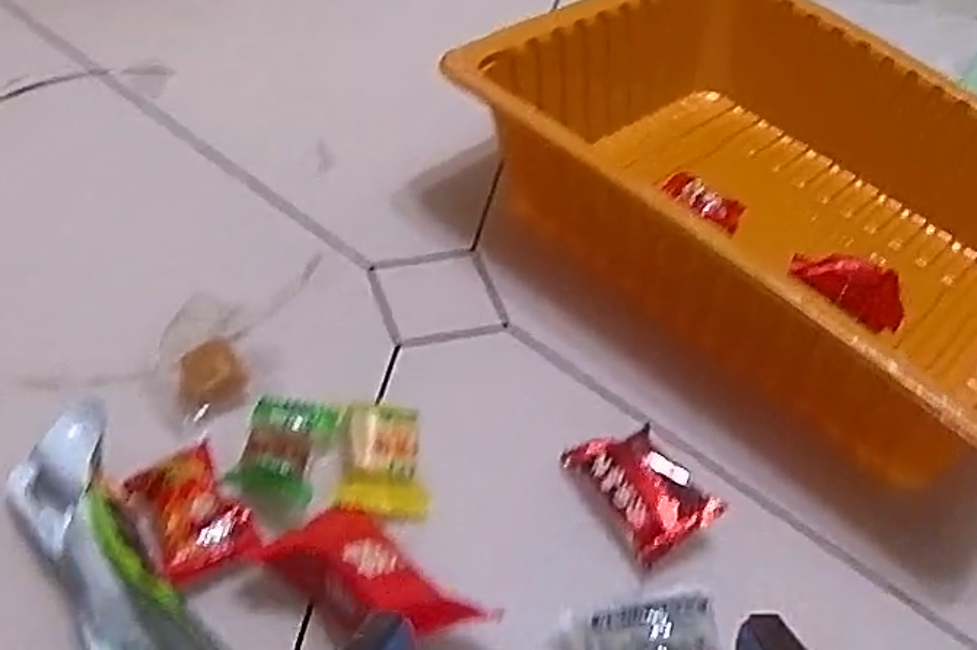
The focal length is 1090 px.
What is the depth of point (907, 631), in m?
0.36
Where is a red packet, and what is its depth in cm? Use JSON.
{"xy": [336, 557], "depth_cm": 30.7}
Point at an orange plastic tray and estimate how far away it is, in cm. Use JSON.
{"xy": [709, 70], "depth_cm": 56.4}
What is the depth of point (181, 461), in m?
0.34
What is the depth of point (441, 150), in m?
0.50
